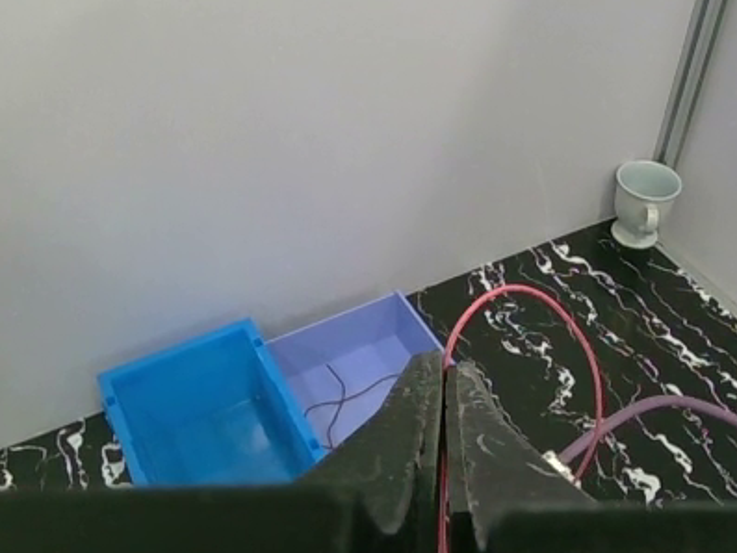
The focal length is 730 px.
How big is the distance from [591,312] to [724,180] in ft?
0.80

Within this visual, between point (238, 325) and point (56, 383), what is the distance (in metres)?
0.19

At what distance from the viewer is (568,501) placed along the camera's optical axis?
77 mm

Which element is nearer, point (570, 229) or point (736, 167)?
point (736, 167)

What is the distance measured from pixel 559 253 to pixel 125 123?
580 millimetres

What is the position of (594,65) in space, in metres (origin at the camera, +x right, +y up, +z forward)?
(0.259, 0.242, 0.805)

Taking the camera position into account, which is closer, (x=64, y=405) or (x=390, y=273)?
(x=64, y=405)

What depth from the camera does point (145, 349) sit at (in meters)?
0.79

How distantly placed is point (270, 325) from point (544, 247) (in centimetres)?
38.6

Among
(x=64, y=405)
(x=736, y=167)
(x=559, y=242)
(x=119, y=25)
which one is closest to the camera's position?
(x=119, y=25)

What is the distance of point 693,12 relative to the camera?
81.6 cm

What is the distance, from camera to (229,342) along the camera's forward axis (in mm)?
746

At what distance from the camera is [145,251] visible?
2.318 feet

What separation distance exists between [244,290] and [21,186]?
0.25 metres

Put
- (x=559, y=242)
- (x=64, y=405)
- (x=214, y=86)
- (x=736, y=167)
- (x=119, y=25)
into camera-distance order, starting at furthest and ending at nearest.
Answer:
(x=559, y=242) → (x=736, y=167) → (x=64, y=405) → (x=214, y=86) → (x=119, y=25)

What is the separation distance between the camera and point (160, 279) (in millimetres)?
736

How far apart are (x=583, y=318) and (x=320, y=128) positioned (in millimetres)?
407

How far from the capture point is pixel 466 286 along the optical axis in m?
0.93

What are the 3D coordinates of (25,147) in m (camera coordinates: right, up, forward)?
(-0.264, 0.100, 0.595)

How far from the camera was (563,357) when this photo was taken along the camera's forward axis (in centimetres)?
83.5

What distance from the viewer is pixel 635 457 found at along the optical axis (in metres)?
0.73

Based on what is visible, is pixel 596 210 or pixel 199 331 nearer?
pixel 199 331

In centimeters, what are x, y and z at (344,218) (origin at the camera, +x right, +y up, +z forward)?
(-2.4, 6.3, 78.9)
